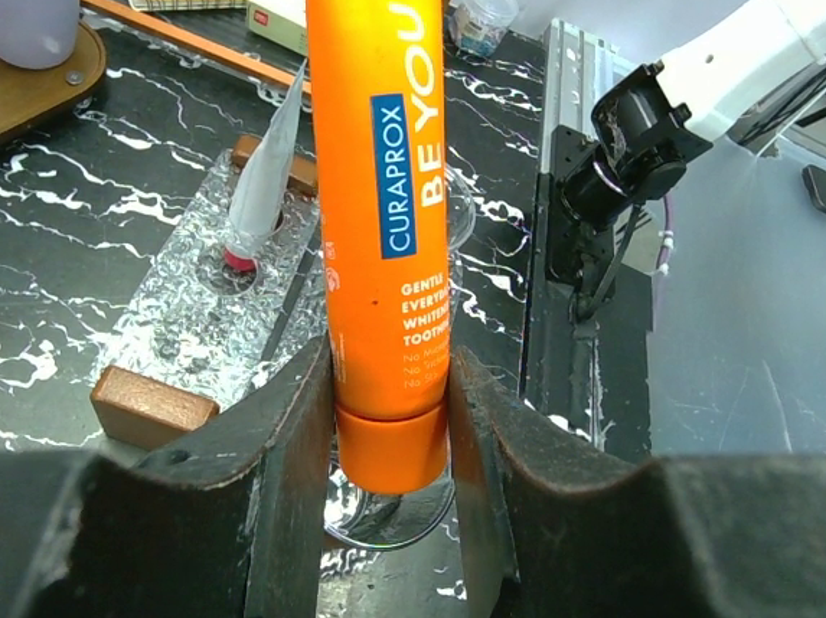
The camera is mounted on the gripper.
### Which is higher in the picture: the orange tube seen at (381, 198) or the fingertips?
the orange tube seen at (381, 198)

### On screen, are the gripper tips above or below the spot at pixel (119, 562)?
above

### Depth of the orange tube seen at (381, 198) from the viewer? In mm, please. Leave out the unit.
113

